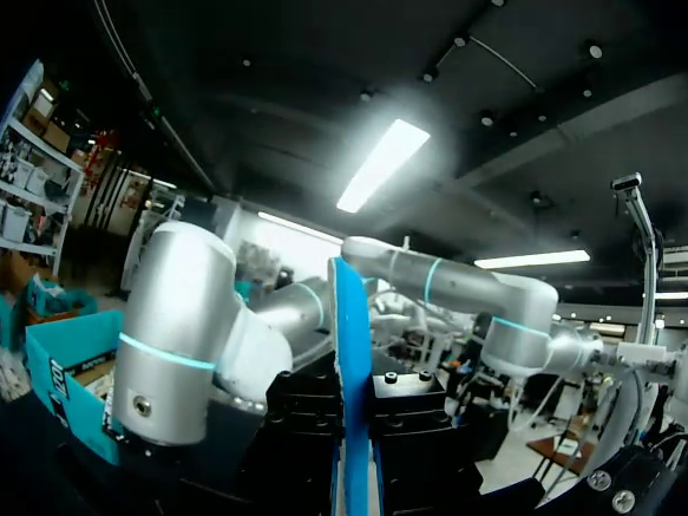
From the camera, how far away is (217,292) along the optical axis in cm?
18.9

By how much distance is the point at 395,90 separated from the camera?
1.74 meters

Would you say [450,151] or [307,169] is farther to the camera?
[307,169]

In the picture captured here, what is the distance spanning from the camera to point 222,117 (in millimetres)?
2556

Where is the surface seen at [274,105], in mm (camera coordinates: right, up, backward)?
(-765, 1634, -2255)

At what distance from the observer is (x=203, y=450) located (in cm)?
36.5

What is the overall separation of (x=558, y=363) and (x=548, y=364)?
0.141 feet

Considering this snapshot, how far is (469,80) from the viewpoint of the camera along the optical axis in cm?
134.3

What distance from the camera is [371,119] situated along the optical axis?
217.4 centimetres

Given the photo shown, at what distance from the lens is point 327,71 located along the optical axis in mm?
1730

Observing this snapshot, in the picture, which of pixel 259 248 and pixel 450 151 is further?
pixel 259 248

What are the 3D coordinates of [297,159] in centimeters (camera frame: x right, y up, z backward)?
(-62.7, 131.6, -314.8)

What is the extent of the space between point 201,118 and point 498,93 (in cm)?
340.5

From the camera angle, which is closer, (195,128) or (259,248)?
(195,128)

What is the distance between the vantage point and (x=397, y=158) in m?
1.94

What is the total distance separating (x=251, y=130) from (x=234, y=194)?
1762 millimetres

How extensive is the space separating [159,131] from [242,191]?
195.3 cm
